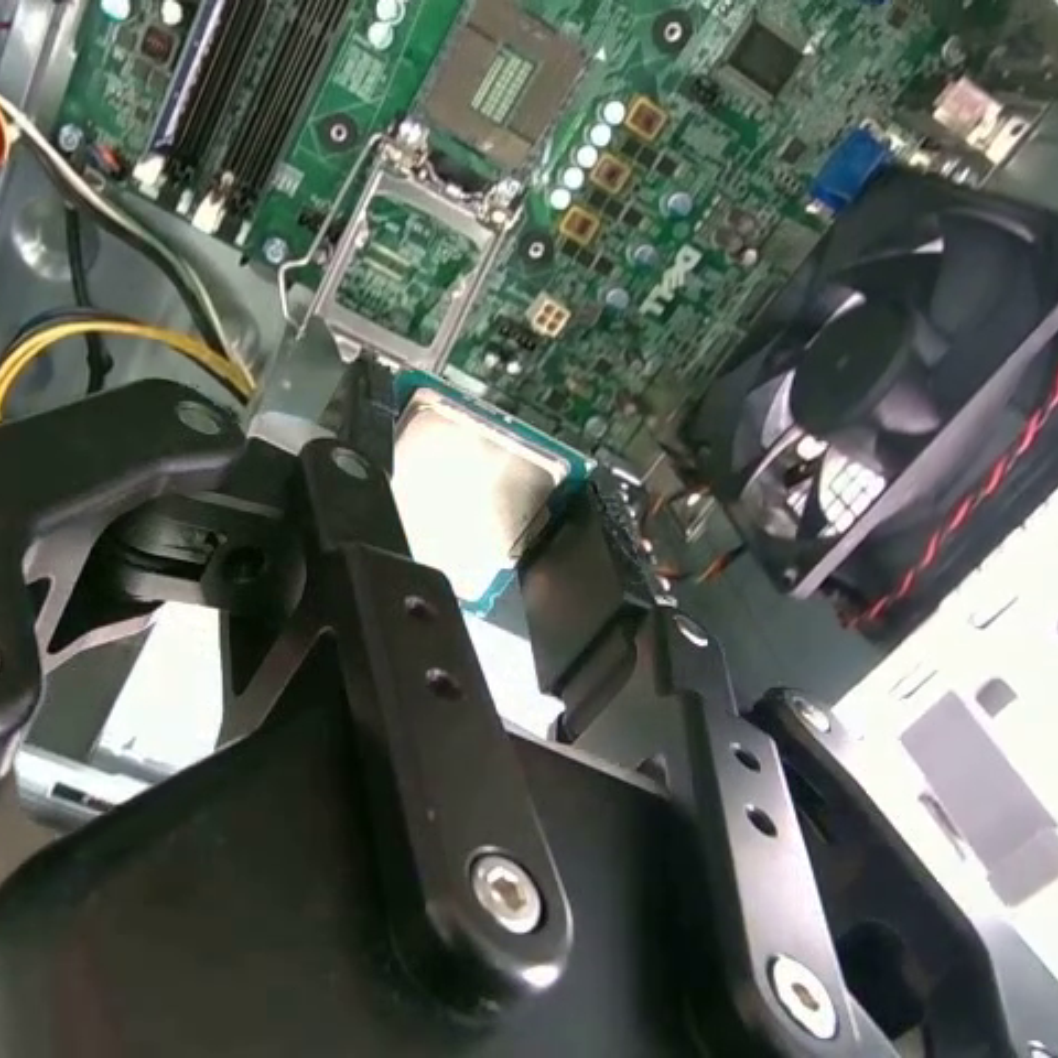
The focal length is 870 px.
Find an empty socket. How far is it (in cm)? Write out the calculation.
Location: (510, 80)
Opposite edges: (450, 50), (561, 114)
Apparent size = sqrt((561 - 450)^2 + (114 - 50)^2) = 128 px
Physical size ≈ 3.9 cm
Depth = focal length * physical size / apparent size = 870 * 3.9 / 128 = 26.5 cm
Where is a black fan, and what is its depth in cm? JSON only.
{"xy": [907, 375], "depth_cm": 19.8}
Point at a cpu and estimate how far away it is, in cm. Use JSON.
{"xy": [479, 481], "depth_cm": 14.9}
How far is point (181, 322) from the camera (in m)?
0.32
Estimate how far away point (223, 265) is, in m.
0.31
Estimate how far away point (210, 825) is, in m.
0.07
